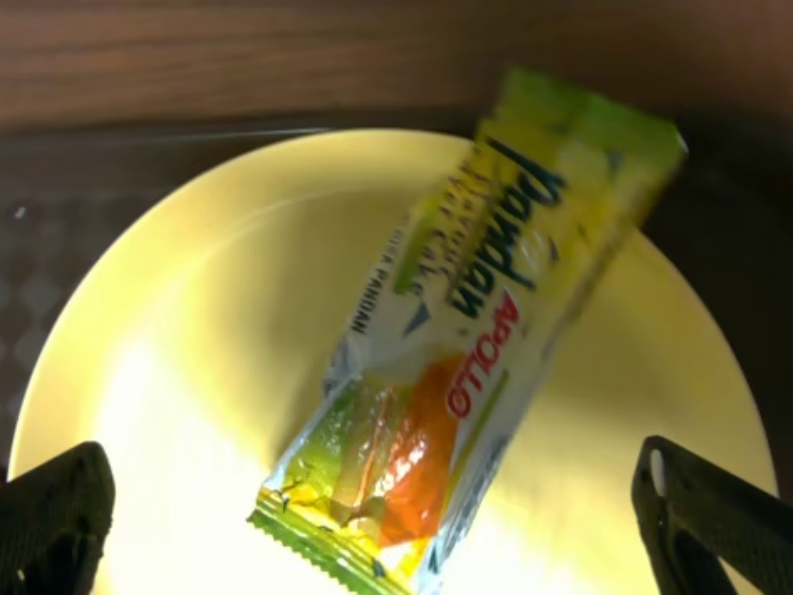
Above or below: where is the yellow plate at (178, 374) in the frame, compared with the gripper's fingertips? The yellow plate at (178, 374) appears above the gripper's fingertips in the frame.
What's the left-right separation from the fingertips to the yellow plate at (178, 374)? 2.1 inches to the left to line up with the yellow plate.
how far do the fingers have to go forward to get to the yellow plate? 2.4 inches.
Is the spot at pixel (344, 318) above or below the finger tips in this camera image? In the camera image, the spot at pixel (344, 318) is above the finger tips.
